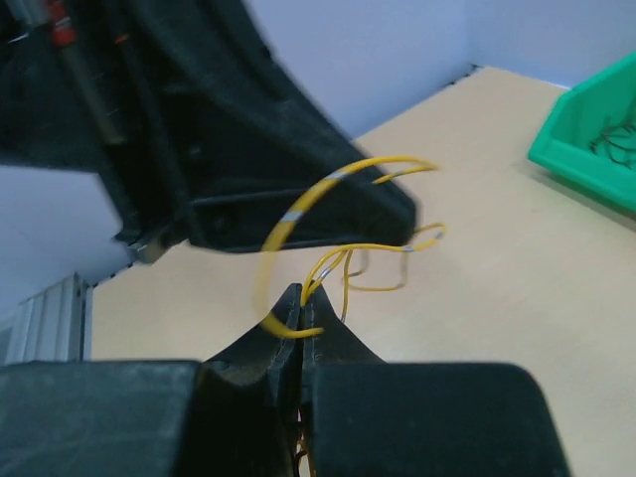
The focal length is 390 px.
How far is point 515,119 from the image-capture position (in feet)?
1.687

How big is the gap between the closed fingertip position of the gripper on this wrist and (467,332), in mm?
234

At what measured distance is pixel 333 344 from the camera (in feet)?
0.285

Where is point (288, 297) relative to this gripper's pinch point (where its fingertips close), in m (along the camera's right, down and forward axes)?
(-0.005, -0.001, -0.025)

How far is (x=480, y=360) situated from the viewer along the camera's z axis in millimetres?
315

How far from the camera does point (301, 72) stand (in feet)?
1.856

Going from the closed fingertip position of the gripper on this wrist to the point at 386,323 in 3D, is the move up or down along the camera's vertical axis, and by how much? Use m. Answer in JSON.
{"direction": "down", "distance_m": 0.057}

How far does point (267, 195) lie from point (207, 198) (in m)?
0.022

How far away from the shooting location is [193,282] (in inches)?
19.60

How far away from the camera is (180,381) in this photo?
0.109 ft

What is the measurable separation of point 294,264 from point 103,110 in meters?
0.352

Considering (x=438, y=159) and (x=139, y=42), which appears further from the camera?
(x=438, y=159)

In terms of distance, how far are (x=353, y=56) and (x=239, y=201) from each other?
523mm

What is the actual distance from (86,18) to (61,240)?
0.554m

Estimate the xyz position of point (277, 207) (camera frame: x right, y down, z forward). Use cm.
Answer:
(-1.5, -1.2, 14.4)

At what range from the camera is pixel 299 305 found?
0.386 feet

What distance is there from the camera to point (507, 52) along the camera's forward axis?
595 mm

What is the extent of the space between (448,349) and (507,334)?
0.160ft

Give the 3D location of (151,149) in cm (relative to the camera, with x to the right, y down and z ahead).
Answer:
(-5.6, -3.1, 13.0)

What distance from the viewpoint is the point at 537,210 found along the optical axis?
40.0 cm

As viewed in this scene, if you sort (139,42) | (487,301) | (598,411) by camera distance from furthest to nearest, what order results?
(487,301)
(598,411)
(139,42)

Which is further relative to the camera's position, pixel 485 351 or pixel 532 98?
pixel 532 98

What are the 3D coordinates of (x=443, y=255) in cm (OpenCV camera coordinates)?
(12.6, 1.5, 39.8)

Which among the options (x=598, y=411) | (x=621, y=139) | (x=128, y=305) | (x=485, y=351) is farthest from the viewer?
(x=128, y=305)

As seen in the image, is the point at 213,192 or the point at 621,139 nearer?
the point at 213,192

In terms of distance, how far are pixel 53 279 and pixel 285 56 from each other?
47.7 centimetres

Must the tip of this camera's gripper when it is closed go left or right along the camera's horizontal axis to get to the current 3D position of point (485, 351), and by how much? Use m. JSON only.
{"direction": "right", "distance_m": 0.140}
